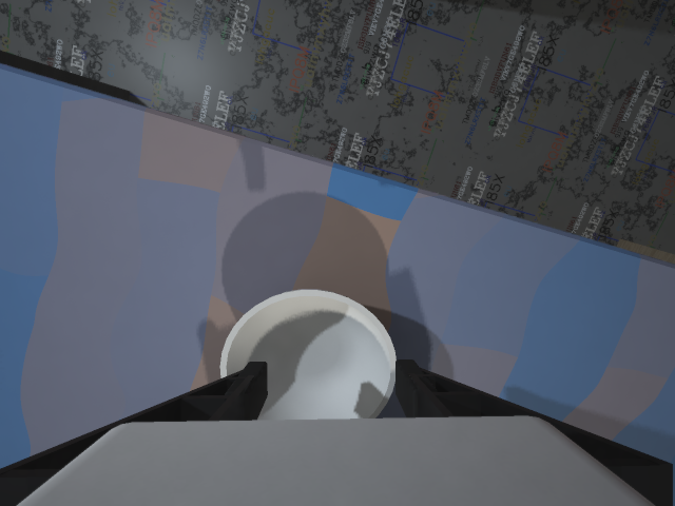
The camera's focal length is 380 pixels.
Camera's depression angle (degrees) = 75
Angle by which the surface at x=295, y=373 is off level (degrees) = 1
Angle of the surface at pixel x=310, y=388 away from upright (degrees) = 63
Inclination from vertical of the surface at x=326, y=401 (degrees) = 44
